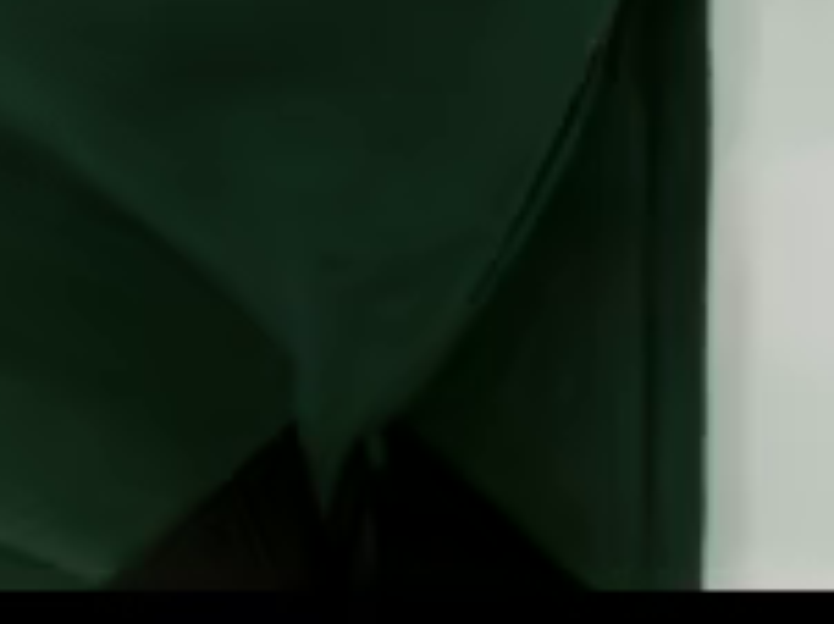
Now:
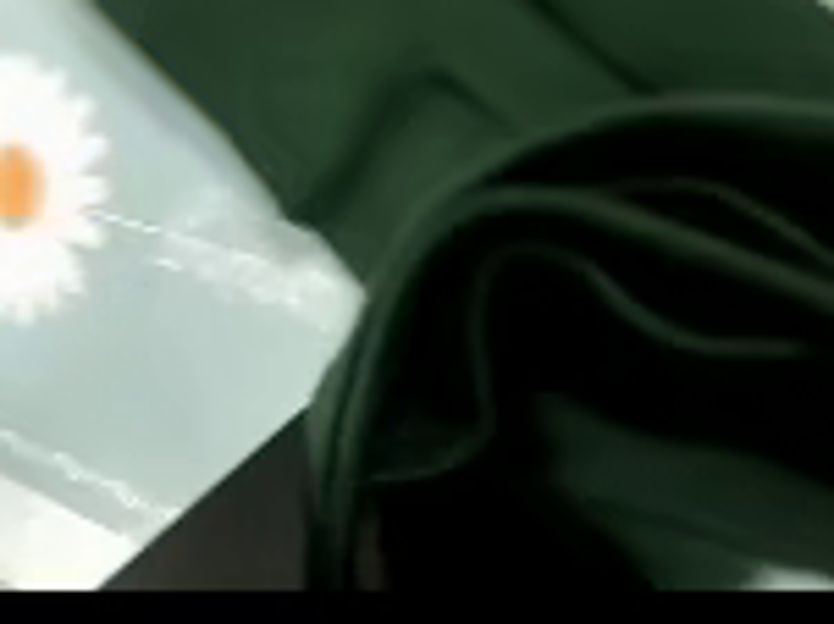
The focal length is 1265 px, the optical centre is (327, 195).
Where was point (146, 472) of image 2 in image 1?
out of view
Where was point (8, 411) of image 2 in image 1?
out of view
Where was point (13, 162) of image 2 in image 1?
out of view
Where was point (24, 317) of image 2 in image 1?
out of view
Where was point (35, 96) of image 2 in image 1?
out of view
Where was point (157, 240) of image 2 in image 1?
out of view
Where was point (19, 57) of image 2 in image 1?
out of view
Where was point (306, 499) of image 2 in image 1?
on the gripper
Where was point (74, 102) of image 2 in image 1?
out of view
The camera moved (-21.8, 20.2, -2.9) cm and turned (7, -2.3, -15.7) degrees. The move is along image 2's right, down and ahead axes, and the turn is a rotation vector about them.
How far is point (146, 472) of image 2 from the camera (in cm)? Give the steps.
In image 1: out of view, so can't triangulate
Depth by eye ≈ 53.3 cm
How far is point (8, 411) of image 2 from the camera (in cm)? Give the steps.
In image 1: out of view, so can't triangulate
Depth by eye ≈ 58.7 cm
